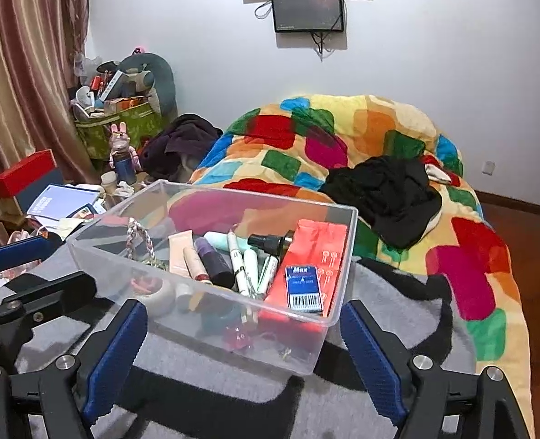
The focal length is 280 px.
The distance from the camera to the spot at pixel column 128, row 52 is 165.7 centimetres.
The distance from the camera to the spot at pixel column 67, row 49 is 142.2 centimetres.
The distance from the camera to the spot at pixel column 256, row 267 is 29.0 centimetres.
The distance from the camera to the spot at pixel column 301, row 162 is 78.8 centimetres.
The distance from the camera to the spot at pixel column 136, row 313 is 9.0 centimetres.
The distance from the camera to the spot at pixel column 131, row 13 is 147.1 centimetres.
